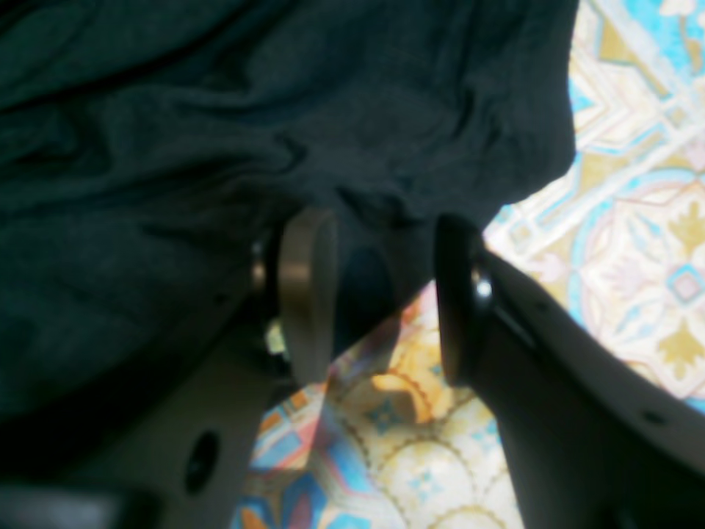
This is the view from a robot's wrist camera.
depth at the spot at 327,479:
14cm.
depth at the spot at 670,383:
14cm.
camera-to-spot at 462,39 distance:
16cm.
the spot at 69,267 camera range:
16cm.
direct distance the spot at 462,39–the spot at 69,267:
18cm.
